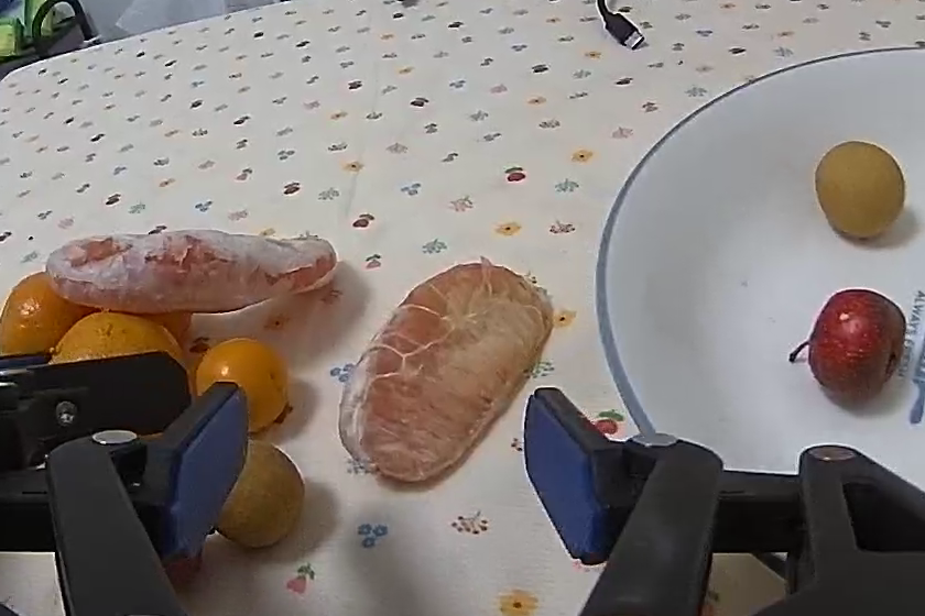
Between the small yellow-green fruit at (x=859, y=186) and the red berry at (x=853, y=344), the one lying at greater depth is the small yellow-green fruit.
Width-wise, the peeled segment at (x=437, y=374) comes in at 3.6 cm.
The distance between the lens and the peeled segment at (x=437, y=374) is 19.8 cm.
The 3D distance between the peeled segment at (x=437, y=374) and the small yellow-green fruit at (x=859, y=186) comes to 12.4 cm.
